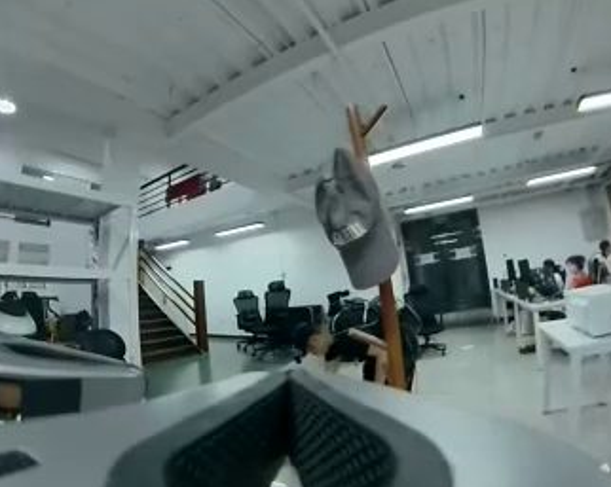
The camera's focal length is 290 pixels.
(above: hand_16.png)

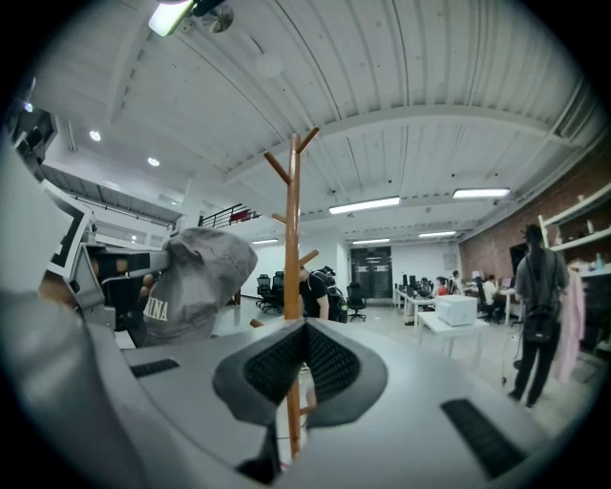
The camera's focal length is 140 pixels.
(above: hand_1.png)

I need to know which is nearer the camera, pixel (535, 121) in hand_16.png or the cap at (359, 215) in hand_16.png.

the cap at (359, 215) in hand_16.png

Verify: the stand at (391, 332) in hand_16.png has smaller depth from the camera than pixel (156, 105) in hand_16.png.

yes

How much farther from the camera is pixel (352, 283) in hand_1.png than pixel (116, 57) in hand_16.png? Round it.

2.8m

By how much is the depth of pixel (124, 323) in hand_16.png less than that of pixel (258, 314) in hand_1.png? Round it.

1.8m

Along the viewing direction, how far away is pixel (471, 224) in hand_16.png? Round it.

5.1m

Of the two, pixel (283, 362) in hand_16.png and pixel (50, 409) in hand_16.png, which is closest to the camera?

pixel (50, 409) in hand_16.png

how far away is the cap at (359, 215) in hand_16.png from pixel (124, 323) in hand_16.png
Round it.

1.8m

